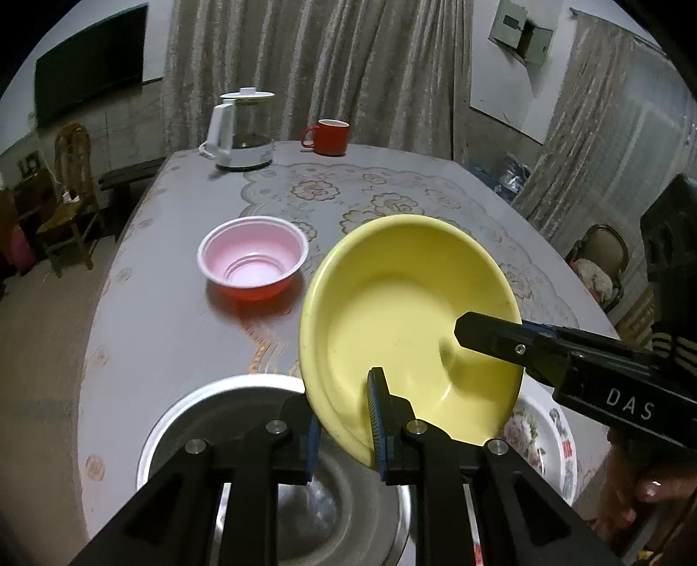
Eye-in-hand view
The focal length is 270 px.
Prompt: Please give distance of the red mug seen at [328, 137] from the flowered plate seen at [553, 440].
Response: Straight line: 73.1 cm.

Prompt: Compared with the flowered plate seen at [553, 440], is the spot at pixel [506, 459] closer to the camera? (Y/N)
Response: Y

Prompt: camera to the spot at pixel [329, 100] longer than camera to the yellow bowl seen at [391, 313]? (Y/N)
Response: Y

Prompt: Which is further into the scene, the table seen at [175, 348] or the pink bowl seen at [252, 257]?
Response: The farther one is the pink bowl.

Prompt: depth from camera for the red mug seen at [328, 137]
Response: Roughly 57.7 cm from the viewpoint.

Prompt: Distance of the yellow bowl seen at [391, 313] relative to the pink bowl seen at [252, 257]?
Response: Somewhere around 23.2 cm.

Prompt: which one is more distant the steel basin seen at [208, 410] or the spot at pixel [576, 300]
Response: The spot at pixel [576, 300] is the more distant one.

